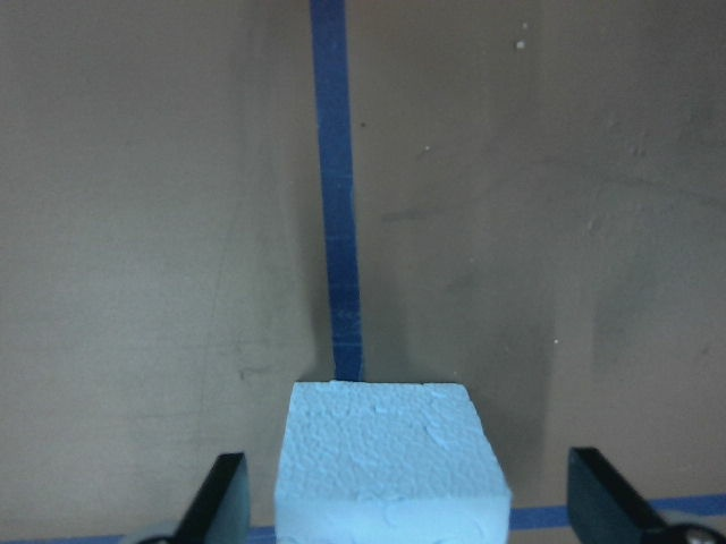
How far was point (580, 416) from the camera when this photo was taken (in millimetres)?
189

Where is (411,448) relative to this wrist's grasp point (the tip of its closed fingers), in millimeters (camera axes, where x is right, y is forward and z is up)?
(1, -17, 10)

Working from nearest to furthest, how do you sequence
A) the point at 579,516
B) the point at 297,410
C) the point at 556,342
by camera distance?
1. the point at 579,516
2. the point at 297,410
3. the point at 556,342

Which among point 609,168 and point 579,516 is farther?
point 609,168

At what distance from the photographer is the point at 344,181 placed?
0.163 meters

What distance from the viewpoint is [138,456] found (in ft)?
0.616

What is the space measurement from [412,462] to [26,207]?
5.45 inches

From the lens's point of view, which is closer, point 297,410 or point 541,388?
point 297,410

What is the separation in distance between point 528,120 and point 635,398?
4.16 inches

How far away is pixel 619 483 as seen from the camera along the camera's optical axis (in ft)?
0.401

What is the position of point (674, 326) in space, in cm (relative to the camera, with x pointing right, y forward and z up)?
(10.6, 18.0, -1.9)

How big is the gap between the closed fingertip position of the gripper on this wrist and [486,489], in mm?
36

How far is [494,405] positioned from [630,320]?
5.4 cm

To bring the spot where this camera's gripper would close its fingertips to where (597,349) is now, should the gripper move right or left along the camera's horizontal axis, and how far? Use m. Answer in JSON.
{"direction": "right", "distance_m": 0.068}

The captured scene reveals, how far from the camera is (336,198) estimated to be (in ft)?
0.540

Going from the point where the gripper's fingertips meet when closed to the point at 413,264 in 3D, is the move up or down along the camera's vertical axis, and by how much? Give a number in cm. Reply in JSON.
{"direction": "up", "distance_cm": 6.0}

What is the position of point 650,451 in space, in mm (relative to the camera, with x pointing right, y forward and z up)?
(105, 193, -66)

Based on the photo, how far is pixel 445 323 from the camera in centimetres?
17.7

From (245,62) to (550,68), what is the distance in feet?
0.294

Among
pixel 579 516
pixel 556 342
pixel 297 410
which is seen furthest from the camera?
pixel 556 342

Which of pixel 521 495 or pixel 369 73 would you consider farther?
pixel 521 495

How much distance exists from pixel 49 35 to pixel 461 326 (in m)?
0.152

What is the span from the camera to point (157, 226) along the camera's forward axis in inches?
6.51

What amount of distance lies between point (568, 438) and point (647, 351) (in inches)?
1.62

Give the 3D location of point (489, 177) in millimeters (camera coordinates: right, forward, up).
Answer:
(39, 164, 30)

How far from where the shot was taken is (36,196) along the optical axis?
0.531 ft

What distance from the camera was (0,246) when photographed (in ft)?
0.544
